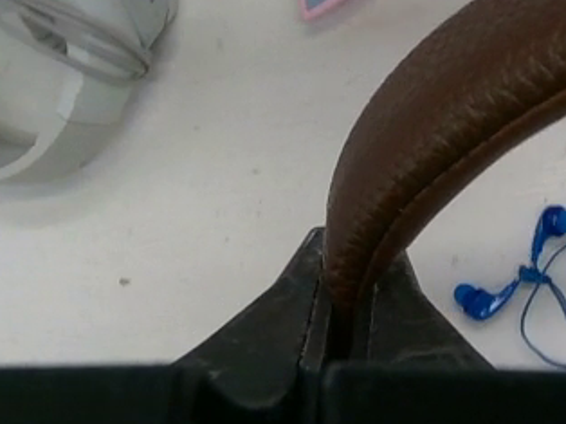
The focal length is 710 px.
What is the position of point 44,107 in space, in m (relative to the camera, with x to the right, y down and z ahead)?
(-0.152, -0.068, 0.477)

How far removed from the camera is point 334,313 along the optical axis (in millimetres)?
109

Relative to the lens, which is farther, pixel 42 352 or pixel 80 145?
pixel 42 352

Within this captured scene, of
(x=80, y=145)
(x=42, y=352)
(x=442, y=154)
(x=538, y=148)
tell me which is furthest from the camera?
(x=42, y=352)

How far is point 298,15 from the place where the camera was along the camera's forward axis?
1.357 ft

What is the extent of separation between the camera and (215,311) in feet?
1.386

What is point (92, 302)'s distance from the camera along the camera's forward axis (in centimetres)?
45.4

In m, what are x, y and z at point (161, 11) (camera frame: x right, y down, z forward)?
(-0.070, -0.116, 0.417)

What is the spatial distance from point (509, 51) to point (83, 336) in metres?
0.413

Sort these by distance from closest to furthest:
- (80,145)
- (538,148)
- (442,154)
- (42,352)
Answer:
(442,154), (538,148), (80,145), (42,352)

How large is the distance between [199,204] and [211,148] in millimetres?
34

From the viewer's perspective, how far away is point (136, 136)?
1.477 ft

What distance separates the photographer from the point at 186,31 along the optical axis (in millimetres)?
442

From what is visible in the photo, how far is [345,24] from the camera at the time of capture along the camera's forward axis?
402 millimetres

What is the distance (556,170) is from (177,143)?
0.730 ft

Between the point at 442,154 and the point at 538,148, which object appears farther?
the point at 538,148

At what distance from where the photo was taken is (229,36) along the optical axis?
1.411ft

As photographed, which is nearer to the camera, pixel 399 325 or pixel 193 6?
pixel 399 325

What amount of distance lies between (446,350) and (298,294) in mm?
30

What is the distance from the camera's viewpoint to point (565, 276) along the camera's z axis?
1.141ft

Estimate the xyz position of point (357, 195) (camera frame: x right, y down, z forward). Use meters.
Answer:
(0.010, -0.002, 0.096)

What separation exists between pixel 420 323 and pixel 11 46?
1.510ft

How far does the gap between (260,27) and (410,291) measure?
1.118ft
